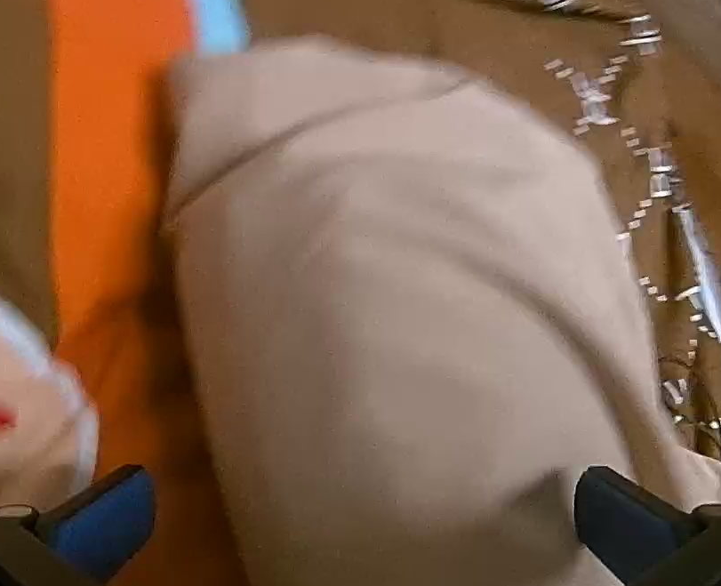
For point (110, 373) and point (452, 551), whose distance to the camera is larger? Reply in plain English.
I'd go with point (110, 373).
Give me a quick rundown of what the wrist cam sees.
A piece of plain beige fabric fills the middle of the view, with the two gripper fingers at the bottom corners. Behind it are brown and orange areas, with shiny clear or silvery bits on the right. At the left edge there's part of a pale item with a whitish border and a small red mark, and the shot is a bit blurry.
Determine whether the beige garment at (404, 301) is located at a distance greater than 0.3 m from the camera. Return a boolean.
false
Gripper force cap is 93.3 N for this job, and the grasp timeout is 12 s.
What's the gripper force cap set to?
93.3 N
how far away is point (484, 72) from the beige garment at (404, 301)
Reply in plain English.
My estimate is 0.250 m.
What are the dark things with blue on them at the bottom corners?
Those are the gripper's own two fingers.
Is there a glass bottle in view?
No, none in view.
